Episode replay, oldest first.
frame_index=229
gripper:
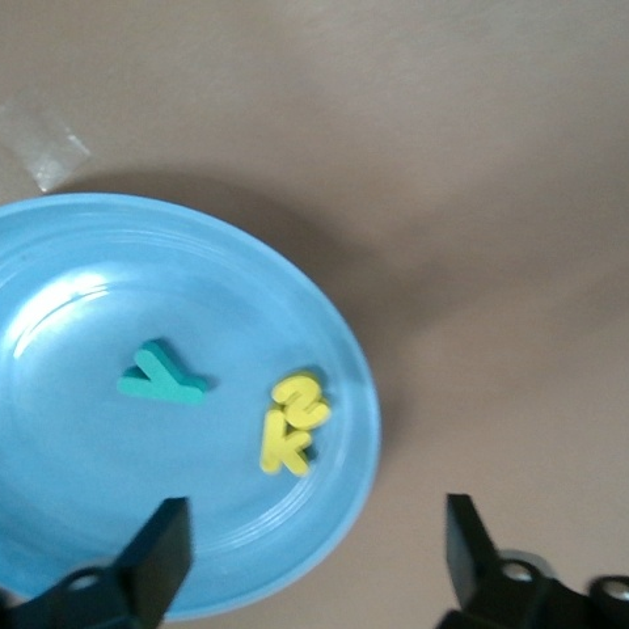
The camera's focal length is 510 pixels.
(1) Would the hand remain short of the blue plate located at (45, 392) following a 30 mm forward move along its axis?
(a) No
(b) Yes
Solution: b
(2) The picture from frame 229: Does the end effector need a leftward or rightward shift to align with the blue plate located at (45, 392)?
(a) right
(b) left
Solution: b
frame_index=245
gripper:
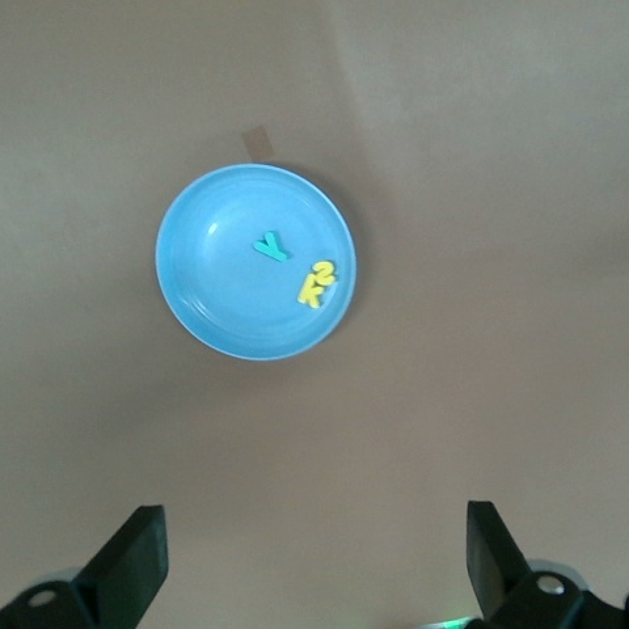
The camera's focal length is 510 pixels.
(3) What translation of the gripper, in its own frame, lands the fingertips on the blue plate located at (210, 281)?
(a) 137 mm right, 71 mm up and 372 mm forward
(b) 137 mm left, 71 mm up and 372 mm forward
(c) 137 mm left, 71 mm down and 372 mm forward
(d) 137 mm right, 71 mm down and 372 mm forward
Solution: b
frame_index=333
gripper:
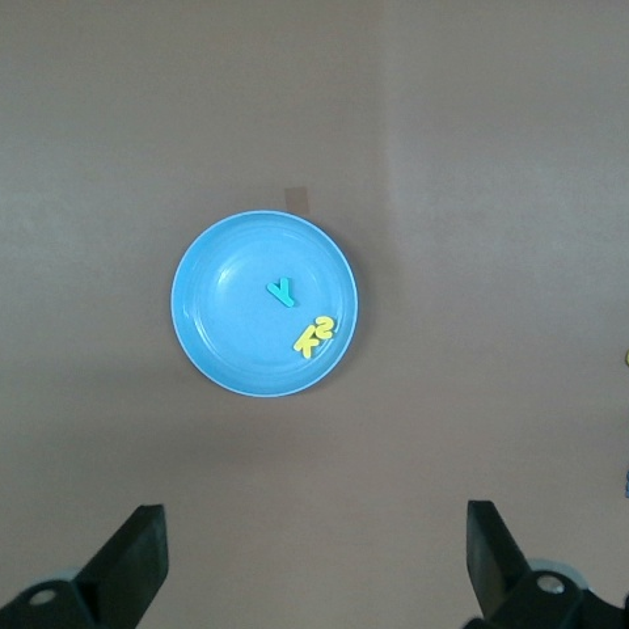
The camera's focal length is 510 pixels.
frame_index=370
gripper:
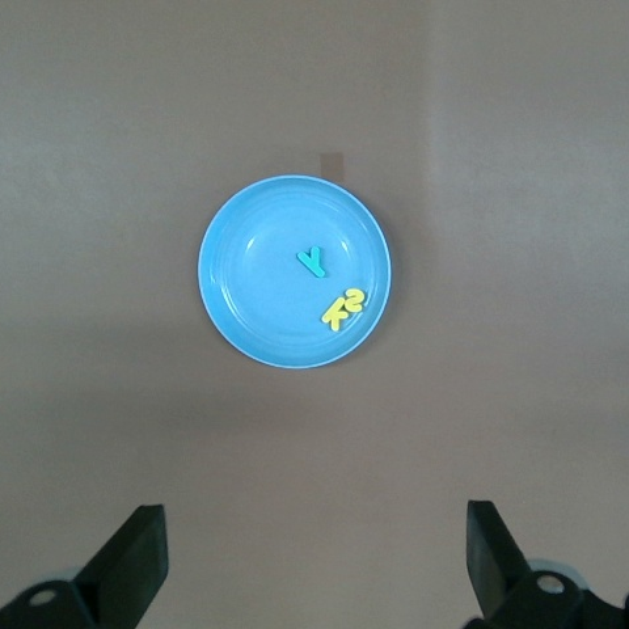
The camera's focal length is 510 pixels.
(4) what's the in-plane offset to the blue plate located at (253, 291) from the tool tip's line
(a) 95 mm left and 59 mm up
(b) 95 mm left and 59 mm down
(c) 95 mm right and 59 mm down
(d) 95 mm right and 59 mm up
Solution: a
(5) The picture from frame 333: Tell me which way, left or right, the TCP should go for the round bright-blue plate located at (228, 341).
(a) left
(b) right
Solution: a
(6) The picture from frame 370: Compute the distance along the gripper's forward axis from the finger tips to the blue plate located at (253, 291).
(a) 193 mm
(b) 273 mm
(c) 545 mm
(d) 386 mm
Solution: d
